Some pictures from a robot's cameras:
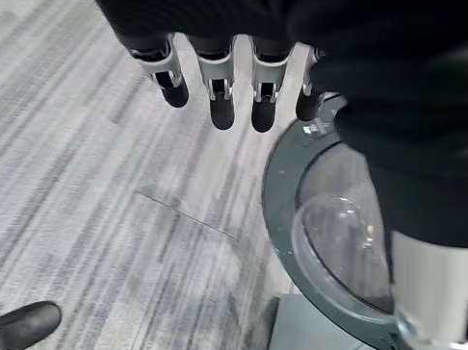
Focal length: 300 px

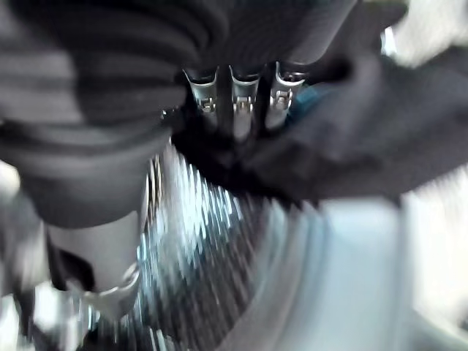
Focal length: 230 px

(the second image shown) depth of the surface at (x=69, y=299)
Roughly 130 mm.

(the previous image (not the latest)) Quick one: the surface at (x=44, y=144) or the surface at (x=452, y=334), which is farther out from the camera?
The surface at (x=44, y=144).

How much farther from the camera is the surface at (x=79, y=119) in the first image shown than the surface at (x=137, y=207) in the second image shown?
562 mm.

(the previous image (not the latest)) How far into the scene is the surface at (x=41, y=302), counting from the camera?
Roughly 503 mm.

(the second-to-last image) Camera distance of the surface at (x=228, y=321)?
Roughly 671 mm.

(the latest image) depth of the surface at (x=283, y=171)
Roughly 112 mm.

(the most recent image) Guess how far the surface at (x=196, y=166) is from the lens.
Roughly 119 mm.

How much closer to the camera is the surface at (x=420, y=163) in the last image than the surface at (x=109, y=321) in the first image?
437 mm.

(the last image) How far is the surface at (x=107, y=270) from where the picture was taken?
Roughly 66 mm.

